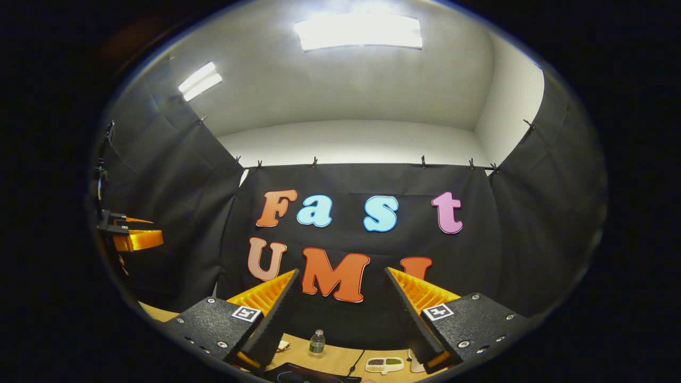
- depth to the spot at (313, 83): 53 inches.
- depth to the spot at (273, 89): 56 inches.
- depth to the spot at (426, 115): 60 inches.
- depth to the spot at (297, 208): 36 inches.
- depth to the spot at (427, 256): 26 inches.
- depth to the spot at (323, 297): 27 inches.
